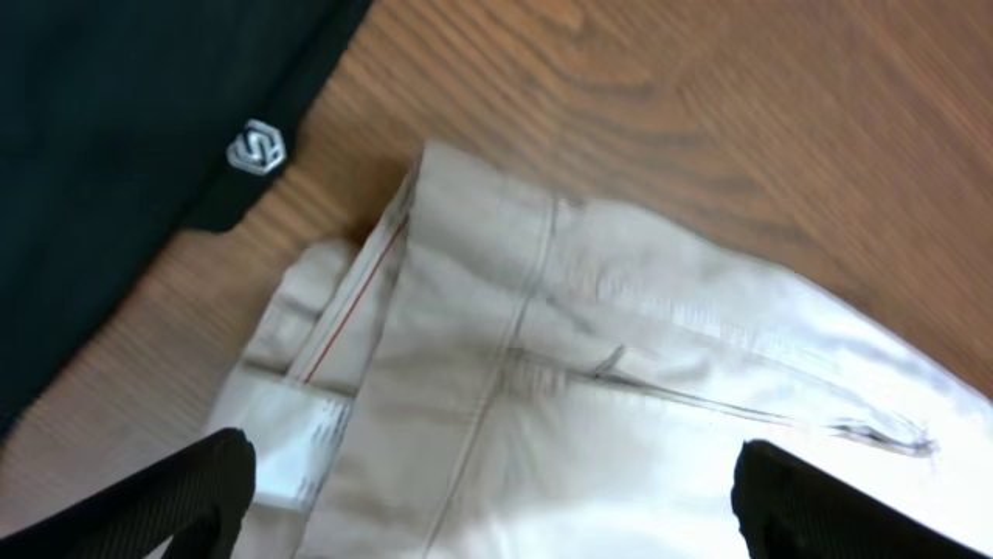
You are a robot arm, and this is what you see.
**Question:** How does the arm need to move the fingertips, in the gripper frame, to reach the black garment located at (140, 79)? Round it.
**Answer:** Left: 0.12 m, up: 0.06 m, forward: 0.11 m.

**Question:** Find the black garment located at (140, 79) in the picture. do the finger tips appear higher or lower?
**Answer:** Lower.

